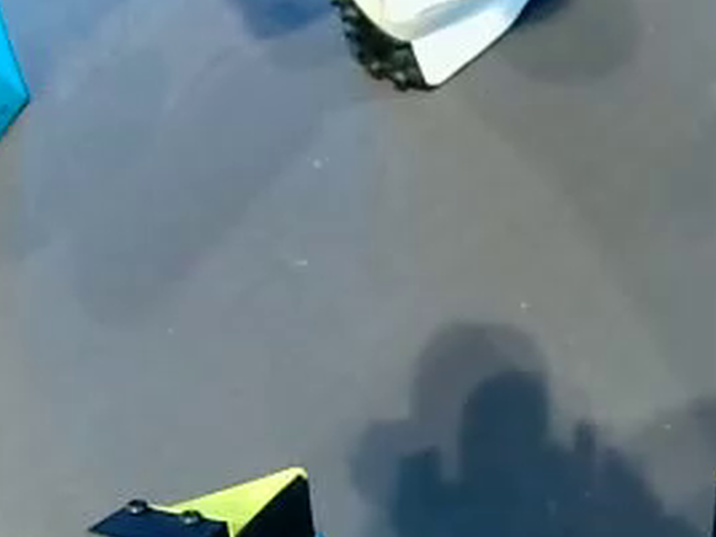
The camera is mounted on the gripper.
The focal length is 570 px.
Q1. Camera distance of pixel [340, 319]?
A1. 31.3 centimetres.

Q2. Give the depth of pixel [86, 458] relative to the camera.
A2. 33.9 centimetres.

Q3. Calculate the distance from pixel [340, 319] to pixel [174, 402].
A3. 11.8 centimetres.

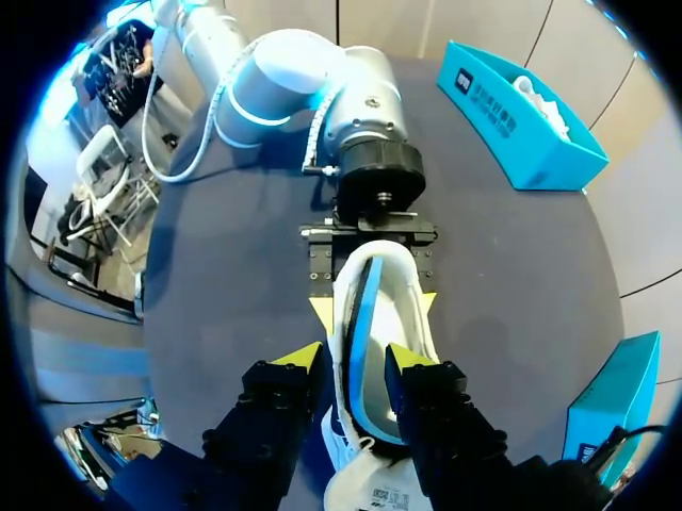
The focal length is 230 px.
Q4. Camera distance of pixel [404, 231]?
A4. 20.5 centimetres.

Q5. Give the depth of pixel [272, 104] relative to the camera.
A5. 19.5 centimetres.

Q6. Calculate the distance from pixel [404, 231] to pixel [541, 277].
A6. 25.5 centimetres.

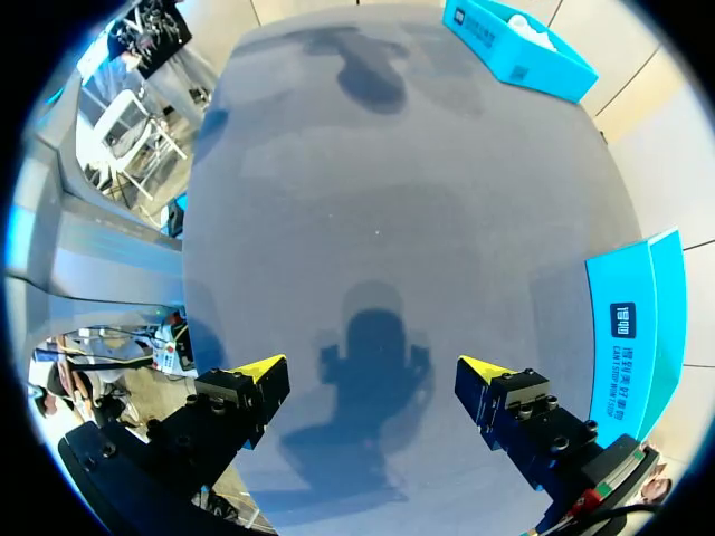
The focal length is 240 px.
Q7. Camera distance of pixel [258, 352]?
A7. 26.6 centimetres.

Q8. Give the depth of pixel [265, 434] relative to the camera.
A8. 25.1 centimetres.

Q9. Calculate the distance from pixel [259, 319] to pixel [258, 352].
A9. 4.3 centimetres.

